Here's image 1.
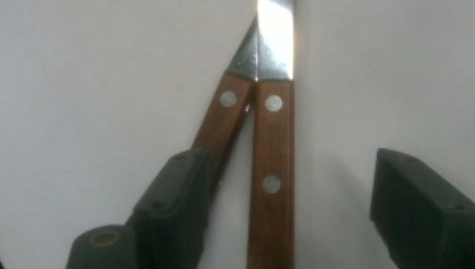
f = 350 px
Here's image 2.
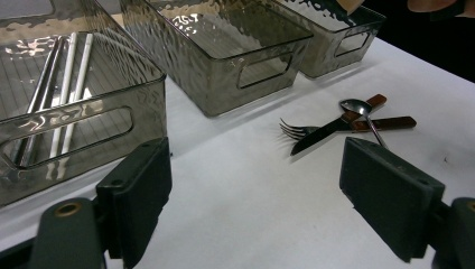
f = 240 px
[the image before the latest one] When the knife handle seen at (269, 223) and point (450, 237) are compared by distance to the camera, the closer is point (450, 237).
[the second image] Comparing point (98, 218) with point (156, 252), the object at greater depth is point (156, 252).
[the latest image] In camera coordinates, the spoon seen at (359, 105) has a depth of 33 cm.
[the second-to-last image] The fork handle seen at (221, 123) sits 12 cm from the camera.
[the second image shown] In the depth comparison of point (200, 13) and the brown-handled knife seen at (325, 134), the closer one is the brown-handled knife seen at (325, 134).
